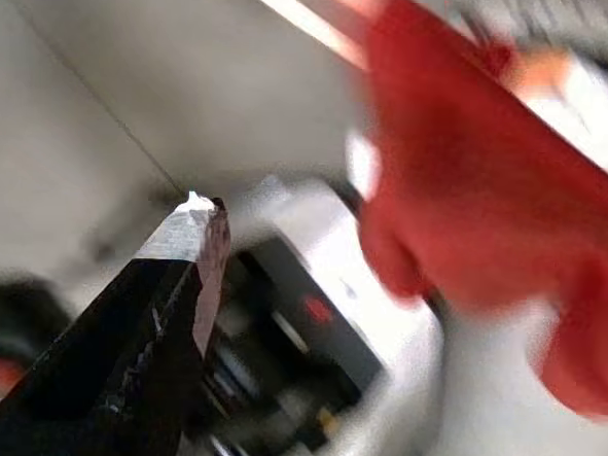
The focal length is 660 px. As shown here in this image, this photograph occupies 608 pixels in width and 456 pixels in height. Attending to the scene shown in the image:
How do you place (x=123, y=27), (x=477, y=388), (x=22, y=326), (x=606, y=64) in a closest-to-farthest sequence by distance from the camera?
(x=22, y=326)
(x=606, y=64)
(x=477, y=388)
(x=123, y=27)

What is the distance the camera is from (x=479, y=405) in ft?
3.512

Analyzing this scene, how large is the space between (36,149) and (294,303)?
69.6 centimetres

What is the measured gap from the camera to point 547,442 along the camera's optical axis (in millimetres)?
1032

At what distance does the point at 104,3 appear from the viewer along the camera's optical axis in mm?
1336

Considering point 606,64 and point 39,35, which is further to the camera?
point 39,35

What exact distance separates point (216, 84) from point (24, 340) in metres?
0.888

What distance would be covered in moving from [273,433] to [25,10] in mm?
952

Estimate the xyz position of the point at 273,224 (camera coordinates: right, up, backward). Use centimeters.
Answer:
(-3.5, 0.4, -89.8)

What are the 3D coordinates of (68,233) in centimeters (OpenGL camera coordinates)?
(-42.0, -1.1, -132.4)

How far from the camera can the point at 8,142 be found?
1380 mm

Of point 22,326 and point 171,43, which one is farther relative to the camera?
point 171,43

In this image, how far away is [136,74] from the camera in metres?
1.304

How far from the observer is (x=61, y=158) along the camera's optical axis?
134.1cm

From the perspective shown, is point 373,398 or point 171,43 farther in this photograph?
point 171,43

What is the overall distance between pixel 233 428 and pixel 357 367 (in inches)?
8.15

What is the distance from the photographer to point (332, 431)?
92.5 cm

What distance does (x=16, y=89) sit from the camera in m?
1.383

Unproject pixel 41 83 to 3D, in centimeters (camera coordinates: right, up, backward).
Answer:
(-47.8, 26.9, -136.7)

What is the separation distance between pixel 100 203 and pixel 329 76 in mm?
482

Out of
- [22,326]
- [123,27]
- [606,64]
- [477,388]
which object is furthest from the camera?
[123,27]

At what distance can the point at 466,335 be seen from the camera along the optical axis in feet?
3.548

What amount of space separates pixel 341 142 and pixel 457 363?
1.400 feet
